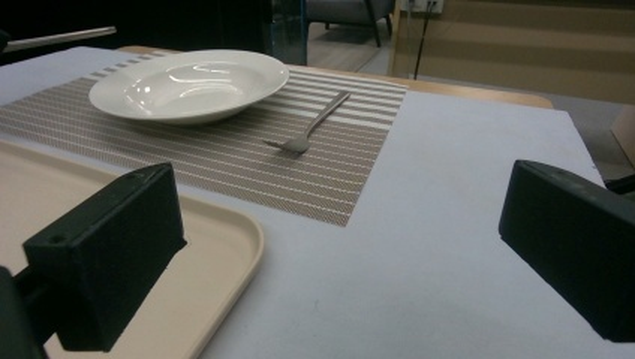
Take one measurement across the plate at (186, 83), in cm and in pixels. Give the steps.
Actual span ≈ 20.6 cm
Opposite edges: (88, 94), (287, 81)
Span in the image = √((287 - 88)² + (94 - 81)²) = 199 px
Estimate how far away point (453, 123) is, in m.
0.353
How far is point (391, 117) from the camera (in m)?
0.366
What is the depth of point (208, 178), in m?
0.274
